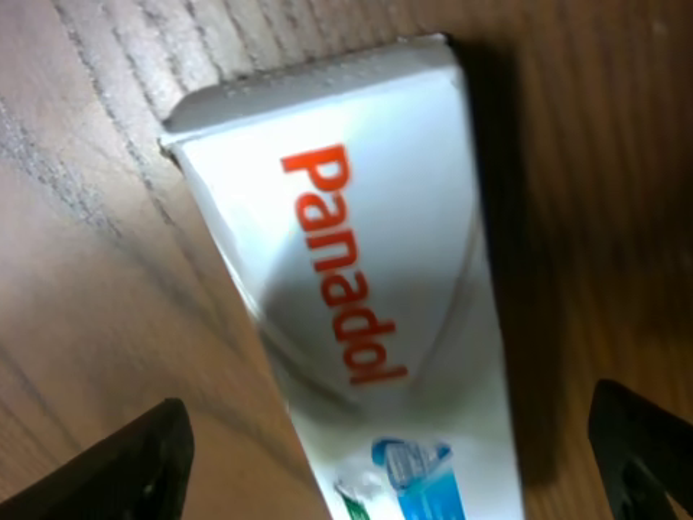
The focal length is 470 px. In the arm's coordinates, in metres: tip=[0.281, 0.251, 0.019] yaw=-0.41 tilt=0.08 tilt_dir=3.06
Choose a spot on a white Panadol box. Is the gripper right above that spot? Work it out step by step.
White Panadol box: pixel (321, 150)
Where the gripper would land: (377, 417)
Error right in the picture ~ -0.008 m
Error up in the picture ~ 0.056 m
Picture right, in the arm's axes = (cos(yaw), sin(yaw)) = (cos(-0.41), sin(-0.41)) = (0.917, -0.399)
Picture up, in the arm's axes = (-sin(yaw), cos(yaw)) = (0.399, 0.917)
Move = error right * picture right + error up * picture up = -0.008 * (0.917, -0.399) + 0.056 * (0.399, 0.917) = (0.015, 0.055) m
Goal = tip + move = (0.281, 0.251) + (0.015, 0.055) = (0.296, 0.306) m
Length of the move = sqrt(0.015**2 + 0.055**2) = 0.057 m
Lined up (within 0.02 m)? 0.057 >= 0.02, so no
